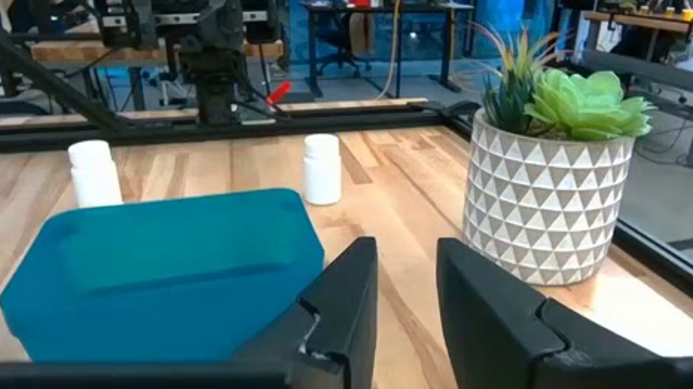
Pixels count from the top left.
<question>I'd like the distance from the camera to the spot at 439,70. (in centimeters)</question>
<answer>About 474.6 cm.</answer>
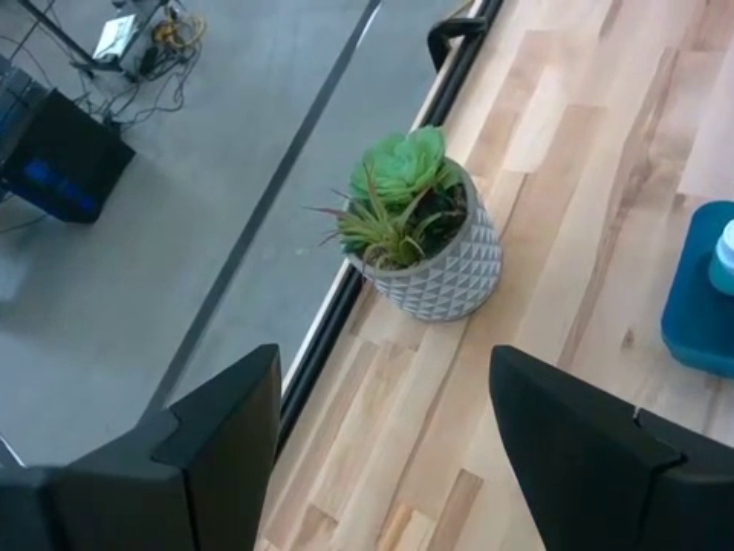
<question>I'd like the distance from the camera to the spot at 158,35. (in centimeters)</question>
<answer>About 285.0 cm.</answer>
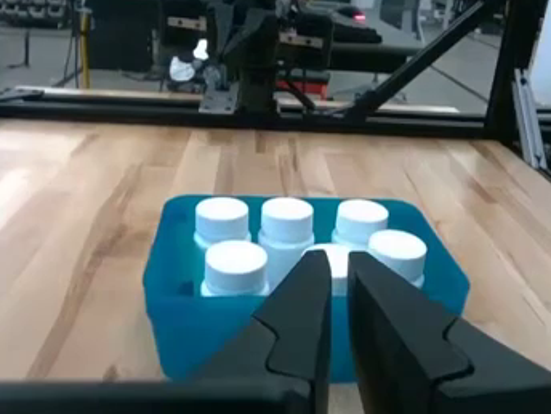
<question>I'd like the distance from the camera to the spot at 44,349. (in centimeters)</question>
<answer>About 36.7 cm.</answer>
